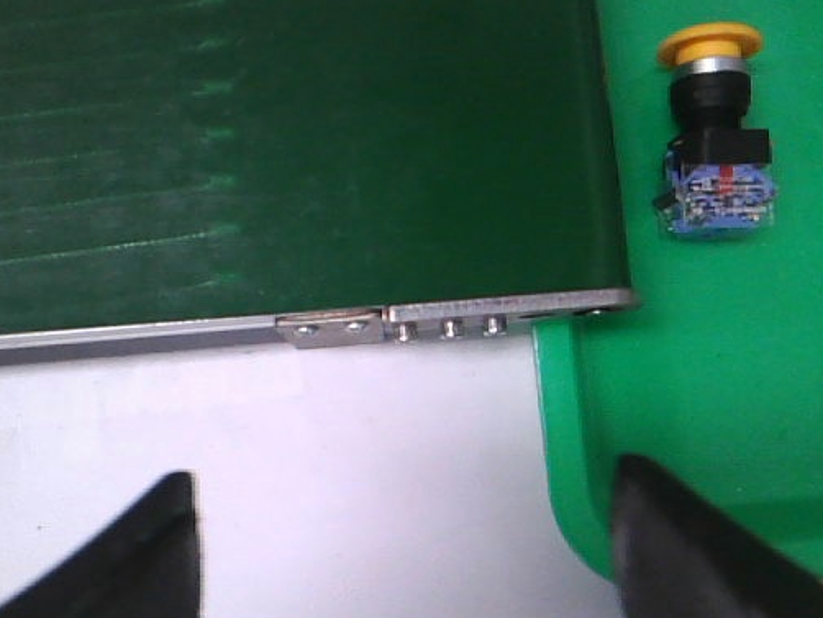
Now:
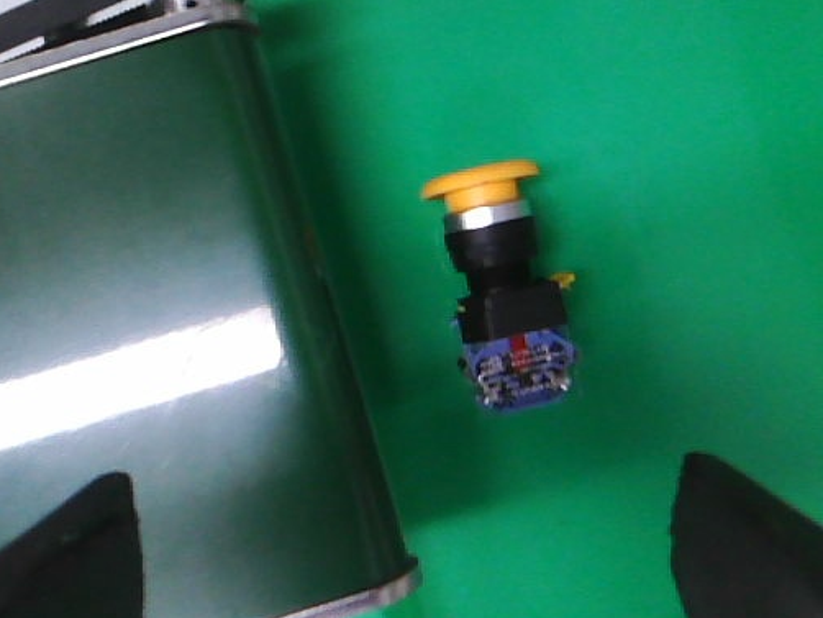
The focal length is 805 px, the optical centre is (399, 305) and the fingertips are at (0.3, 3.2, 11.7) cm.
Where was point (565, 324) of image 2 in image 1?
[769, 164]
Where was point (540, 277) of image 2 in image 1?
[749, 129]
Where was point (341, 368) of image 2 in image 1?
[605, 122]
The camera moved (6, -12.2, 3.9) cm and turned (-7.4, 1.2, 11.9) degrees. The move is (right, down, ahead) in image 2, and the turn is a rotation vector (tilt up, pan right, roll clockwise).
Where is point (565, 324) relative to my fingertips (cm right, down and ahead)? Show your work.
Match in image 1: (769, 164)
Lens distortion: small
Corrected for the turn = (769, 164) rotated by (7.4, -1.2, -11.9) degrees = (714, -19)
Shift in y = -19 - 324 = -343 px
Pixels from centre = -19 - 305 = -324 px
Depth = (focal length * move down - pixels from centre * move ahead) / shift = (805 * (-12.2) - (-324) * 3.9) / (-343) = (-9821 - (-1263.6)) / (-343) = -8557.4 / (-343) = 24.9 cm
Right of the camera = (x - centre x) * depth / focal length = (565 - 399) * 24.9 / 805 = 5.1 cm
Down from the camera = (y - centre y) * depth / focal length = (324 - 305) * 24.9 / 805 = 0.6 cm
Offset = (right, down, depth) - fingertips = (5.1, 0.6, 24.9) - (0.3, 3.2, 11.7) = (4.8, -2.6, 13.2) cm
Is that point where the fingertips would close? no
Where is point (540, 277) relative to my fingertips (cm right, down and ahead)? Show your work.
Match in image 1: (749, 129)
Lens distortion: small
Corrected for the turn = (749, 129) rotated by (7.4, -1.2, -11.9) degrees = (688, -51)
Shift in y = -51 - 277 = -328 px
Pixels from centre = -51 - 305 = -356 px
Depth = (focal length * move down - pixels from centre * move ahead) / shift = (805 * (-12.2) - (-356) * 3.9) / (-328) = (-9821 - (-1388.4)) / (-328) = -8432.6 / (-328) = 25.7 cm
Right of the camera = (x - centre x) * depth / focal length = (540 - 399) * 25.7 / 805 = 4.5 cm
Down from the camera = (y - centre y) * depth / focal length = (277 - 305) * 25.7 / 805 = -0.9 cm
Offset = (right, down, depth) - fingertips = (4.5, -0.9, 25.7) - (0.3, 3.2, 11.7) = (4.2, -4.1, 14.0) cm
Is that point where the fingertips would close? no
